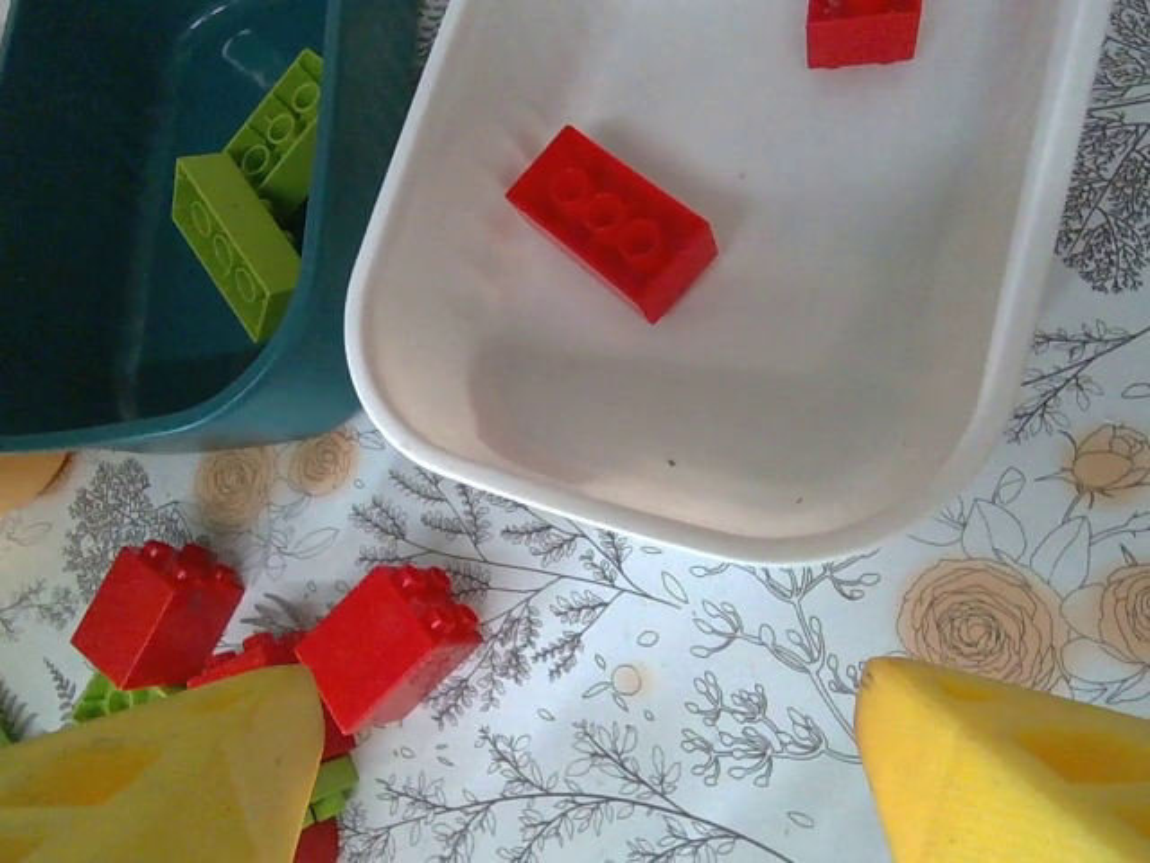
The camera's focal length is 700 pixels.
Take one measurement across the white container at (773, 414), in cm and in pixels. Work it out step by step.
Physical size ≈ 16.4 cm
Edges: (393, 154), (1037, 308)
Size in pixels = √((1037 - 393)² + (308 - 154)²) = 662 px
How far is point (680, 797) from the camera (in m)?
0.197
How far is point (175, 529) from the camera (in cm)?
27.9
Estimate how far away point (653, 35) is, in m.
0.252
